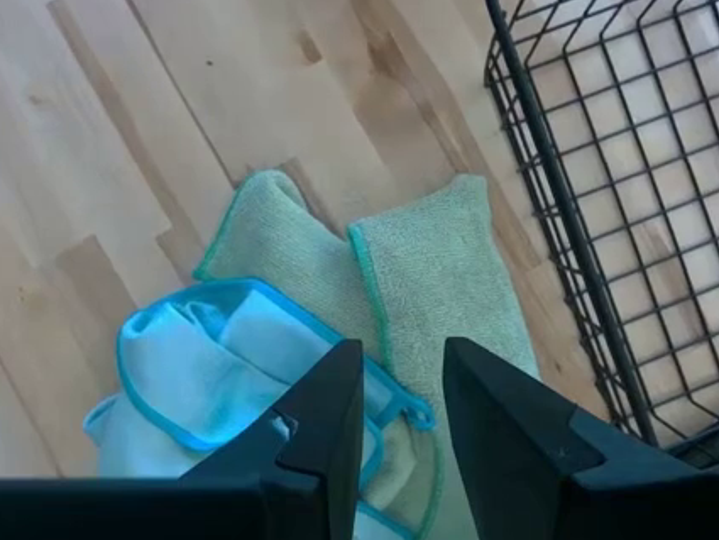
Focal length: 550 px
camera-to-blue towel near (219, 366) distance = 28.6cm
depth to the surface at (193, 254) = 33.6cm
est. distance the green towel near (439, 286) to the blue towel near (219, 366) = 12.1cm
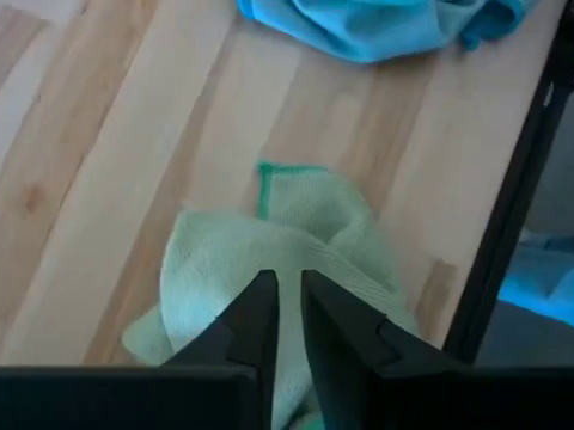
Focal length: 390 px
camera-to-pale green microfiber towel near (229, 256) distance = 20.4cm
depth to the surface at (407, 234) = 23.8cm
est. distance the surface at (269, 249) to the pale green microfiber towel near (229, 256) = 2.2cm
